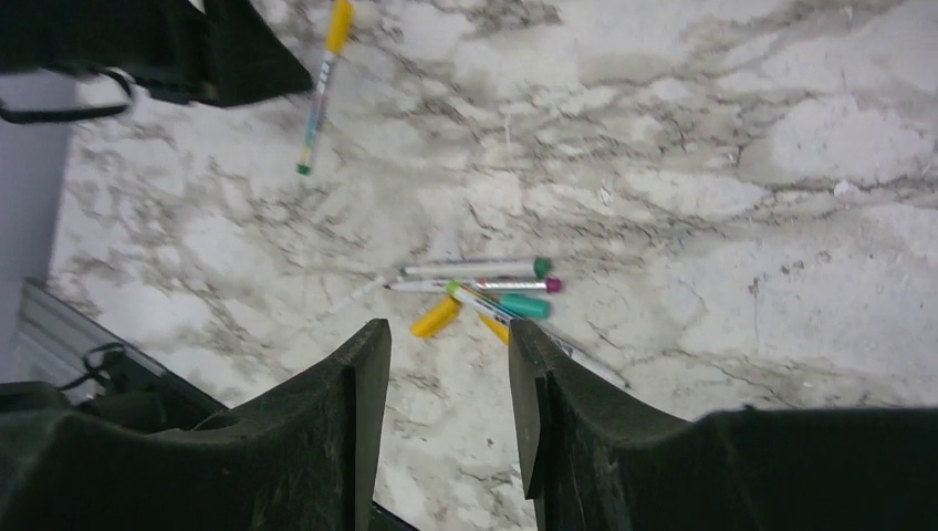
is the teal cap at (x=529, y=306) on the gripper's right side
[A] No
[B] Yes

[B]

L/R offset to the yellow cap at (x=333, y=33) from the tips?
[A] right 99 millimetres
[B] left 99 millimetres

[B]

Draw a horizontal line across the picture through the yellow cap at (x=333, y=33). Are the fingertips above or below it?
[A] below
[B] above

[A]

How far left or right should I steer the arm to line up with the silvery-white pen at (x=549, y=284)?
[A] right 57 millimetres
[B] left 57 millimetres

[A]

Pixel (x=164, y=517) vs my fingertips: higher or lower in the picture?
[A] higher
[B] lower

[B]

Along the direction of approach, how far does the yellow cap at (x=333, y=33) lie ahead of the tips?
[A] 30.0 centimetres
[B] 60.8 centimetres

[A]

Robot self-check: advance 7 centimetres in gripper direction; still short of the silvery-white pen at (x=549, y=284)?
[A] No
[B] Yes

[B]

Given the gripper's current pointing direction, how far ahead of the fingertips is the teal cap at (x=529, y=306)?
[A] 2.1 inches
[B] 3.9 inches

[B]

